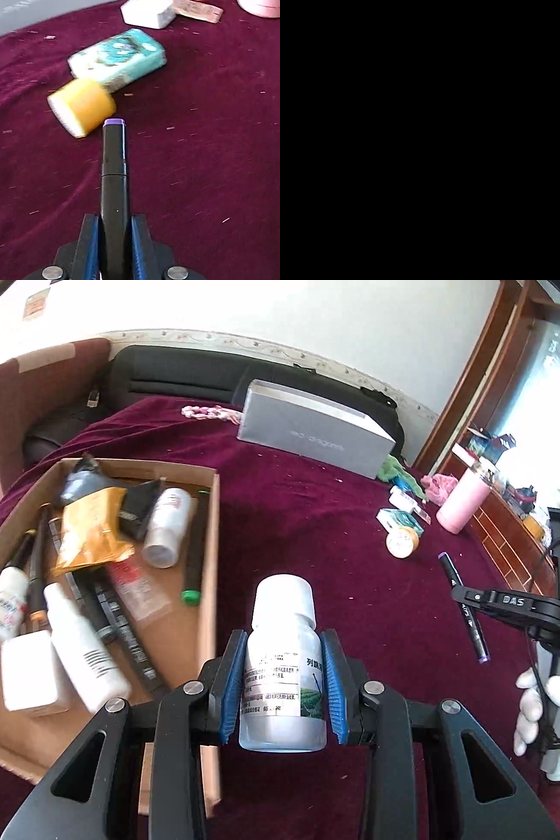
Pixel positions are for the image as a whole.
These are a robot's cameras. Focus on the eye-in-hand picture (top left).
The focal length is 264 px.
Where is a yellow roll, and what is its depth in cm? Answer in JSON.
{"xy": [83, 106], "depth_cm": 18.6}
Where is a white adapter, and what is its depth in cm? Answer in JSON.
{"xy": [149, 11], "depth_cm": 24.8}
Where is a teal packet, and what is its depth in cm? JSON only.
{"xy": [120, 57], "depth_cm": 21.9}
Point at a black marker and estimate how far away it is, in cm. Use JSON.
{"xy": [114, 244], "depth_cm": 10.7}
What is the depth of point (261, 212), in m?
0.141
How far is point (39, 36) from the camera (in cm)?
32.1
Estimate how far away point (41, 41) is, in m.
0.311
